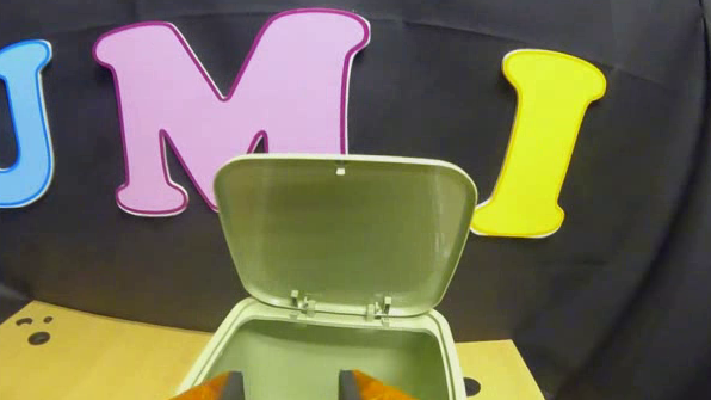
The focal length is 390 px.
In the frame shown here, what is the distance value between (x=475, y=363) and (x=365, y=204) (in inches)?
20.74

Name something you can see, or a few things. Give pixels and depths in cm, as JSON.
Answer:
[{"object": "pale wooden bench", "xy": [48, 395], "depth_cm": 39.0}, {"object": "bin", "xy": [320, 383], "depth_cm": 41.1}]

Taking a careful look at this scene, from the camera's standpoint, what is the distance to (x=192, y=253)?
525 millimetres

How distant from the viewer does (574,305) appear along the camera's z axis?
0.616 meters

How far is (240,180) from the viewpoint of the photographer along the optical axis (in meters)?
0.275

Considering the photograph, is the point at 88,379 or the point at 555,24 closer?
the point at 555,24

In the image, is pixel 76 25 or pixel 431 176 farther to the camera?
pixel 76 25

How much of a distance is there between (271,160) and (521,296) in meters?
0.534

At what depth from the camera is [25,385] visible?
391mm

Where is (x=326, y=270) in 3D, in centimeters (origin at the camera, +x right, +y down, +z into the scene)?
(-2.5, 7.1, 33.7)

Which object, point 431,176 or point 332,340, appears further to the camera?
point 332,340

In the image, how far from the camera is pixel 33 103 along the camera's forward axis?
38.3 cm

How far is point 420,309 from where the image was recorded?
0.356 meters

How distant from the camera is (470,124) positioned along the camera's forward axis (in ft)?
1.491

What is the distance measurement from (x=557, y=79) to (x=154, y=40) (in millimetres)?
499

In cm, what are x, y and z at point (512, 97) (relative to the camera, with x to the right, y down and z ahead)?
(20.0, -14.4, 43.7)

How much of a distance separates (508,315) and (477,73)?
1.522 feet

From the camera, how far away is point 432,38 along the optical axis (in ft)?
1.327
